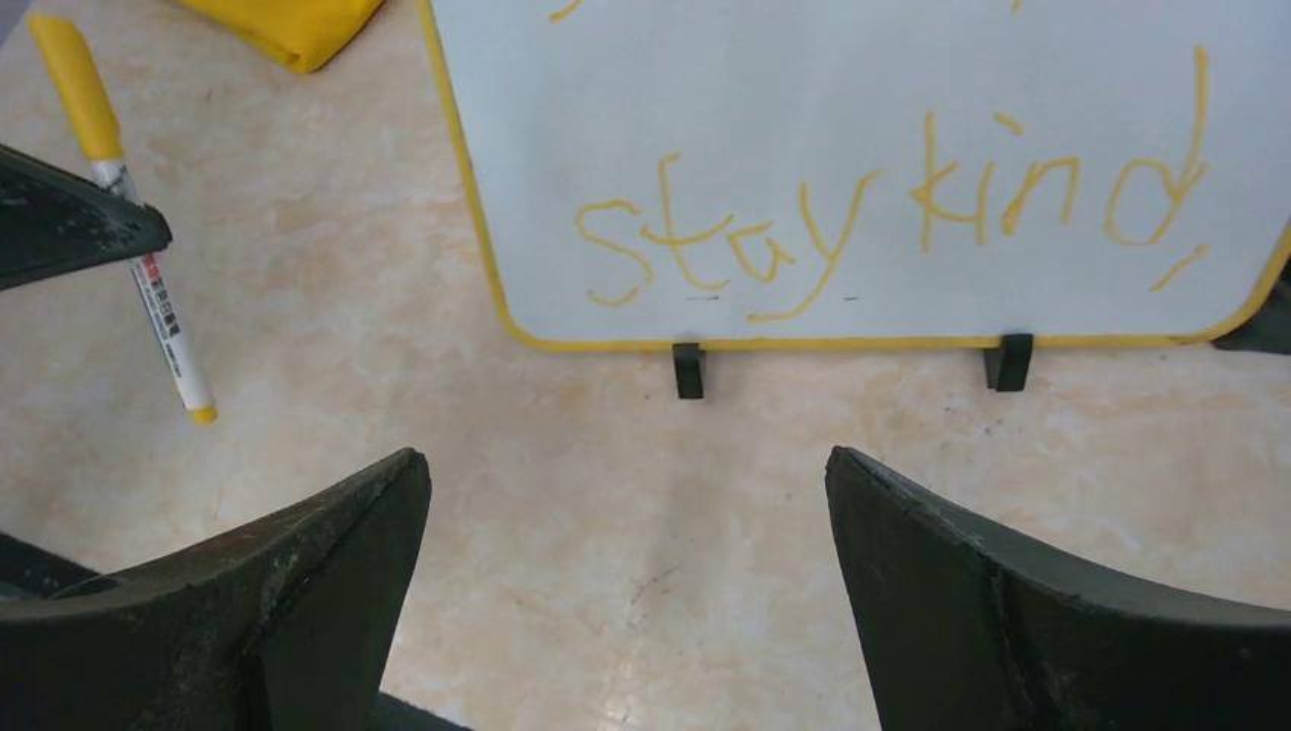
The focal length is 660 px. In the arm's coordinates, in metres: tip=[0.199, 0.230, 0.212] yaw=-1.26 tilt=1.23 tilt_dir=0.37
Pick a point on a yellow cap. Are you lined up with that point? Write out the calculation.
Yellow cap: at (69, 61)
Going straight down, the gripper lands at: (696, 544)
Offset right in the image ≈ -0.172 m
Offset up in the image ≈ 0.125 m
Image right, in the arm's axes = (cos(yaw), sin(yaw)) = (cos(-1.26), sin(-1.26)) = (0.306, -0.952)
Image up, in the arm's axes = (-sin(yaw), cos(yaw)) = (0.952, 0.306)
Move = offset right · image right + offset up · image up = -0.172 · (0.306, -0.952) + 0.125 · (0.952, 0.306) = (0.066, 0.202) m
Goal = tip + move = (0.199, 0.230) + (0.066, 0.202) = (0.265, 0.432) m
Length of the move = √(0.066² + 0.202²) = 0.213 m
Lined up (within 0.02 m)? 0.213 ≥ 0.02, so no
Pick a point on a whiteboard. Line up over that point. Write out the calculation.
Whiteboard: at (768, 174)
Going straight down, the gripper lands at: (696, 544)
Offset right in the image ≈ 0.042 m
Offset up in the image ≈ 0.141 m
Image right, in the arm's axes = (cos(yaw), sin(yaw)) = (cos(-1.26), sin(-1.26)) = (0.306, -0.952)
Image up, in the arm's axes = (-sin(yaw), cos(yaw)) = (0.952, 0.306)
Move = offset right · image right + offset up · image up = 0.042 · (0.306, -0.952) + 0.141 · (0.952, 0.306) = (0.147, 0.003) m
Goal = tip + move = (0.199, 0.230) + (0.147, 0.003) = (0.346, 0.233) m
Length of the move = √(0.147² + 0.003²) = 0.147 m
Lined up already (within 0.02 m)? 0.147 ≥ 0.02, so no
